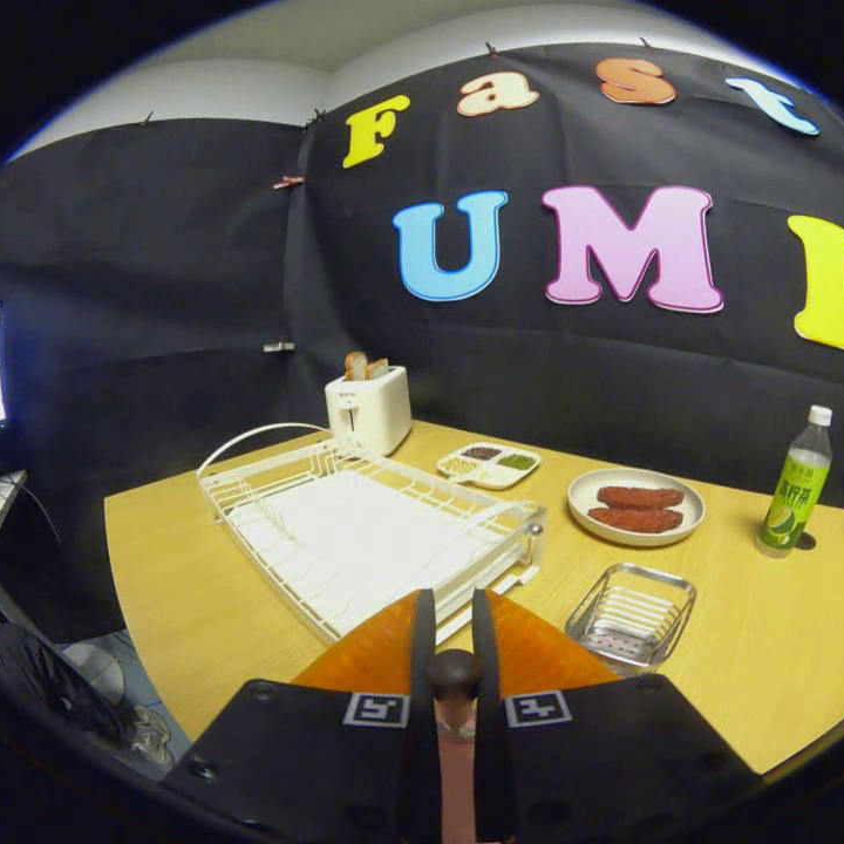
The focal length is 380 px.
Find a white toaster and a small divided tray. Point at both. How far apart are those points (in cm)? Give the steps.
White toaster: pixel (367, 407), depth: about 66.7 cm
Small divided tray: pixel (488, 464), depth: about 64.6 cm
Gap across the image: about 24.1 cm
Depth gap = 66.7 - 64.6 = 2.1 cm
Distance = sqrt(gap across the image^2 + depth gap^2) = sqrt(24.1^2 + 2.1^2) = 24.2 cm
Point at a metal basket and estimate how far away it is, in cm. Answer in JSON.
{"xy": [632, 616], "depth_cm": 26.9}
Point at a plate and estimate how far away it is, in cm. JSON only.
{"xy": [639, 529], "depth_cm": 43.2}
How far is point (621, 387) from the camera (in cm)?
68.0
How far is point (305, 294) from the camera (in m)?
1.053
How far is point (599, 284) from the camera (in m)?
0.638
